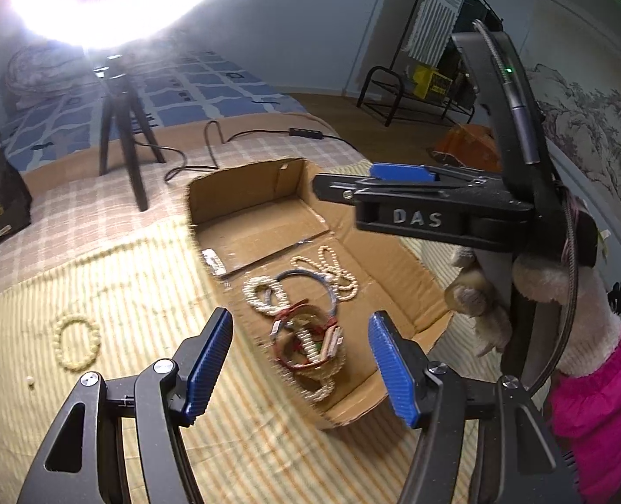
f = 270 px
Operator: Depth-wise, how much farther is the spot at (202, 69) than the spot at (370, 181)?
(A) 231.9 centimeters
(B) 123.7 centimeters
(C) 434.4 centimeters
(D) 66.0 centimeters
Robot: (D) 66.0 centimeters
Operator: How far away from the viewer does the spot at (386, 186) sit?
(A) 44.7 centimeters
(B) 19.1 centimeters
(C) 29.2 centimeters
(D) 12.5 centimeters
Robot: (D) 12.5 centimeters
Operator: What's the extra depth of the spot at (323, 259) beyond the spot at (504, 270)?
(A) 5.5 centimeters
(B) 17.9 centimeters
(C) 12.1 centimeters
(D) 8.2 centimeters
Robot: (B) 17.9 centimeters
Operator: Looking at this photo, what's the depth of the spot at (435, 125)?
(A) 213.6 centimeters
(B) 449.7 centimeters
Robot: (A) 213.6 centimeters
Operator: Find the depth of the spot at (376, 78).
(A) 173.0 centimeters
(B) 94.8 centimeters
Robot: (A) 173.0 centimeters
